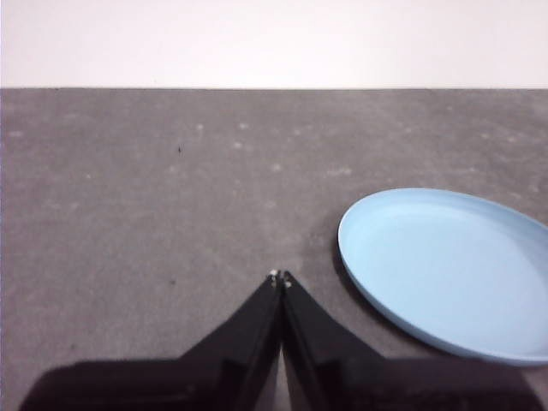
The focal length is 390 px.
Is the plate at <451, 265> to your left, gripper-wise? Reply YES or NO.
NO
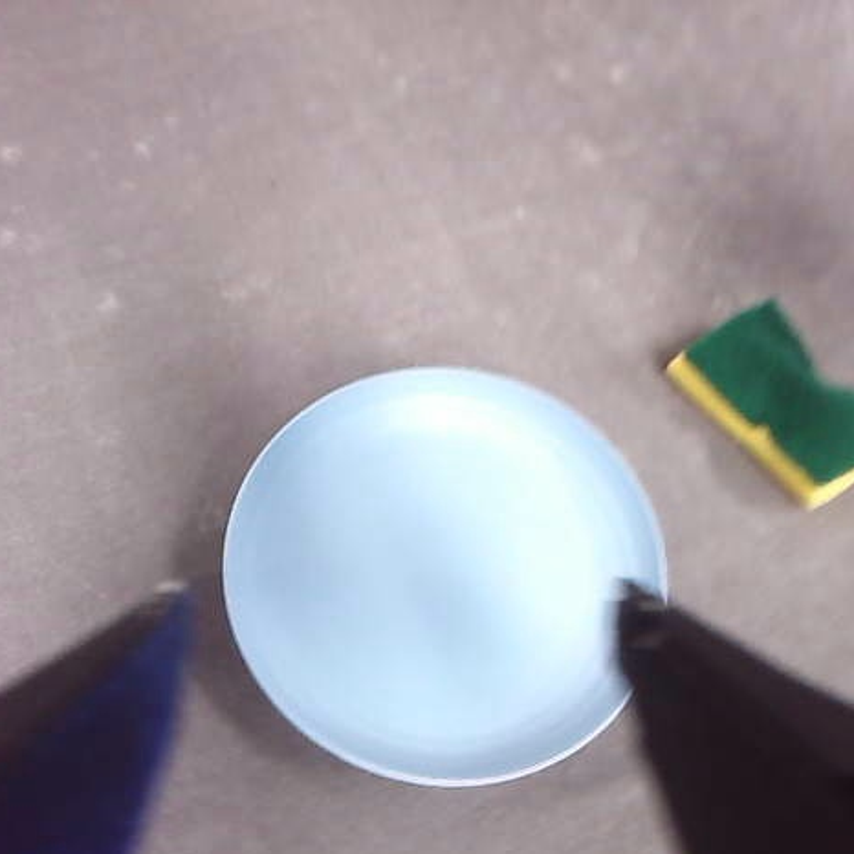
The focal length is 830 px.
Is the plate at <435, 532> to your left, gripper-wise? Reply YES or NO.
NO
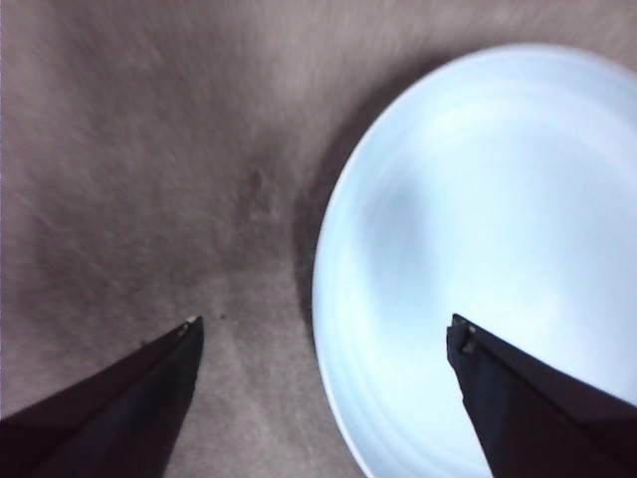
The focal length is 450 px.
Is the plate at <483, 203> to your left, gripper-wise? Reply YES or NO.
NO
